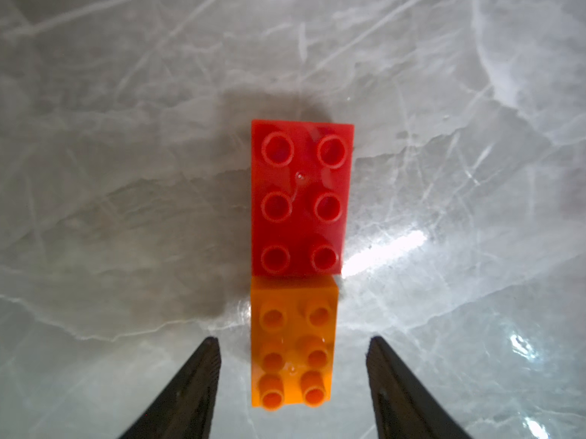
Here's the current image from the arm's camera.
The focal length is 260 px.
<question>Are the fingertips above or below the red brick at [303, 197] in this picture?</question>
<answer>The fingertips appear below the red brick at [303, 197] in the picture.</answer>
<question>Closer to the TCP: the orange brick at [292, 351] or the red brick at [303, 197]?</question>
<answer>The hand is nearer to either the orange brick at [292, 351] or the red brick at [303, 197], and that one is the orange brick.</answer>
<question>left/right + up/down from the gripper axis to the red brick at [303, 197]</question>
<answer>To line the gripper up with the red brick at [303, 197] in its own frame, it should move 0.3 cm to the right and 5.5 cm up.</answer>
